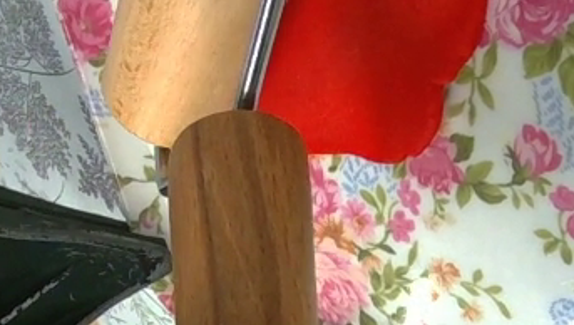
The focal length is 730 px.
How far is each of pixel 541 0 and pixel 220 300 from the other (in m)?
0.092

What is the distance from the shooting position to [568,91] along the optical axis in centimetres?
15.8

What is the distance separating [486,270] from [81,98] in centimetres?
18.1

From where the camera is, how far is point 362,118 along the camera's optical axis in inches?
7.36

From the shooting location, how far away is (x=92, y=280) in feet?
0.893

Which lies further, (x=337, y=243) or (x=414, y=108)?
(x=337, y=243)

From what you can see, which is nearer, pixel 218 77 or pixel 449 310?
pixel 218 77

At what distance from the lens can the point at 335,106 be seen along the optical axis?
189mm

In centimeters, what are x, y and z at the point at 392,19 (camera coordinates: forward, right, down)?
(17.6, 2.4, -3.3)

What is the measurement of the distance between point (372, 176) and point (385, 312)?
4.6cm

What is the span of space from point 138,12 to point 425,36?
6.9 centimetres

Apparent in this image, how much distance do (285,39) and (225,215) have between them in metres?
0.074

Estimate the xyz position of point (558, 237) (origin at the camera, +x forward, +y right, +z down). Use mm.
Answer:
(172, 64, 18)

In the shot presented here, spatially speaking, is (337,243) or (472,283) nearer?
(472,283)

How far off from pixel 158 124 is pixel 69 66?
0.378 feet

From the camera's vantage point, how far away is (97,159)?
30.9 centimetres

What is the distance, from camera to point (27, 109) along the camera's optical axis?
0.333m

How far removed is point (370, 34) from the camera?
0.587 ft

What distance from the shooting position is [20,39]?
1.023 ft

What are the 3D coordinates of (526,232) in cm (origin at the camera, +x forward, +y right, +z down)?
(17.8, 5.9, 1.7)

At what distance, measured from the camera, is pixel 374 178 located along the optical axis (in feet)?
0.673
